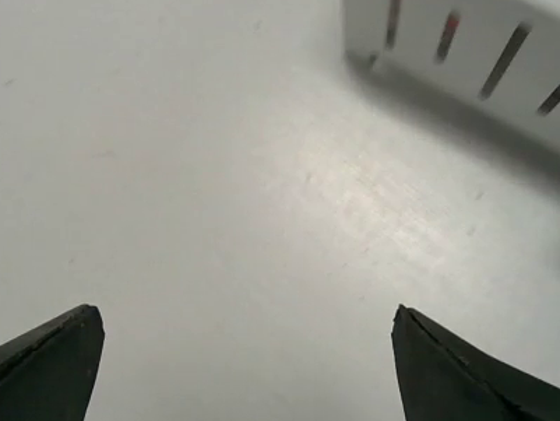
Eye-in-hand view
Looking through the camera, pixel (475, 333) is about 33.0 centimetres away.
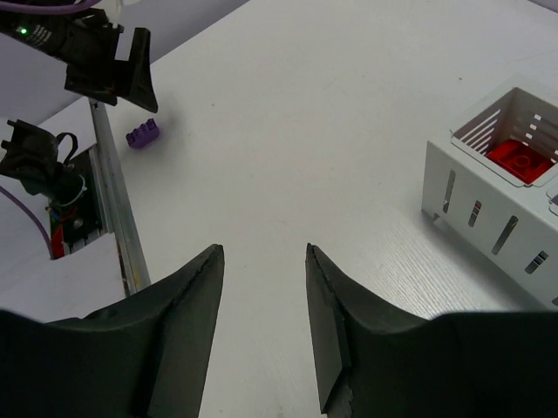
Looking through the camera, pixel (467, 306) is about 34.8 centimetres away.
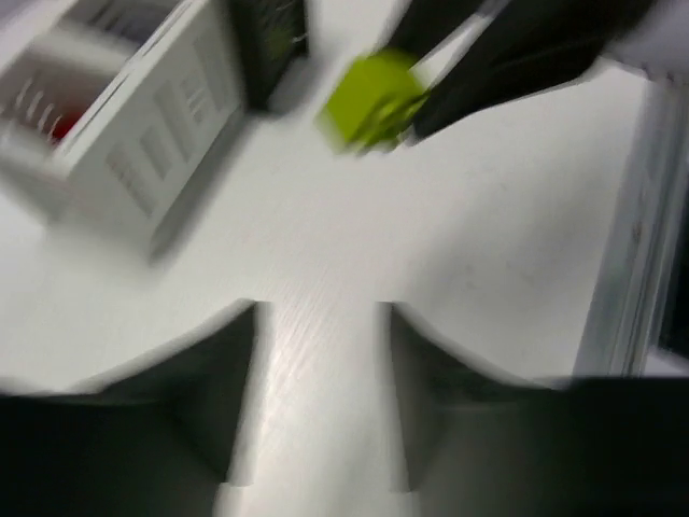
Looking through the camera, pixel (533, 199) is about 40.6 centimetres away.
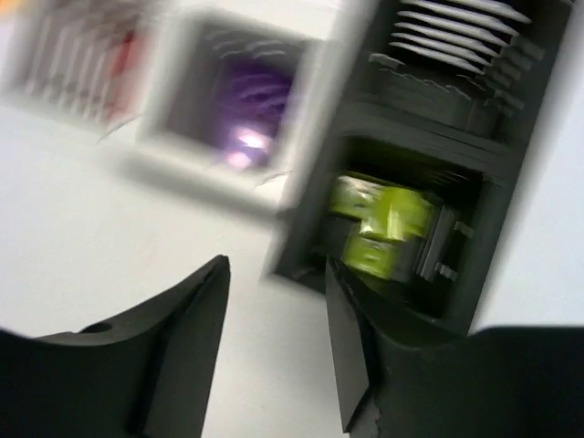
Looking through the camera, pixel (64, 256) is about 35.4 centimetres away.
